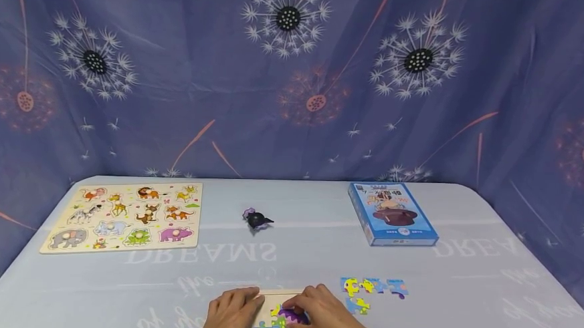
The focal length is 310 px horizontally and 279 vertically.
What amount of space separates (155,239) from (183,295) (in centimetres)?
15.3

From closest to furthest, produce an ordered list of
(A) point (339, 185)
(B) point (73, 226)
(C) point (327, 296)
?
(C) point (327, 296) → (B) point (73, 226) → (A) point (339, 185)

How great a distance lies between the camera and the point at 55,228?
56.6 cm

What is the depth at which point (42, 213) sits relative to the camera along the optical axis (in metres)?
0.595

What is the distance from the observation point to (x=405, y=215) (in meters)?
0.678

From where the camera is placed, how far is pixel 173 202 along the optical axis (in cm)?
67.7

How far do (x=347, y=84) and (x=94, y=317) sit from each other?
0.643 meters

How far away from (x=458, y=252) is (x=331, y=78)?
18.01 inches

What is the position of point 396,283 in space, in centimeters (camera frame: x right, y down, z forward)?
(18.6, 23.9, 56.3)

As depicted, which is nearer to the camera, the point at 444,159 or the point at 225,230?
the point at 225,230

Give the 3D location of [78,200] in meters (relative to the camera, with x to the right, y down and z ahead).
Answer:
(-0.479, 0.090, 0.639)

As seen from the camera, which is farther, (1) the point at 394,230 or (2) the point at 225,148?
(2) the point at 225,148

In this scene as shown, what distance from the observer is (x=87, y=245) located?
54.3 centimetres

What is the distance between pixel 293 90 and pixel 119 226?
0.471 m

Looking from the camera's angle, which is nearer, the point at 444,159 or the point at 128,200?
the point at 128,200

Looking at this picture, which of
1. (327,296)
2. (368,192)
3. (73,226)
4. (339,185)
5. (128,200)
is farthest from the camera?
(339,185)

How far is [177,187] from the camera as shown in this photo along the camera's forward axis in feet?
2.387

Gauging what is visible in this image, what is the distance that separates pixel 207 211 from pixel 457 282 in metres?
0.507

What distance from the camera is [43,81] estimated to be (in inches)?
23.27

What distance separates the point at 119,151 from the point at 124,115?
12.3 cm

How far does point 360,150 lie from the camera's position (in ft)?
2.563

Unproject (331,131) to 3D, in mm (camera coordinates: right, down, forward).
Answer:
(85, -80, 724)

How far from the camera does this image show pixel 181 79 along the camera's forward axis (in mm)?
586
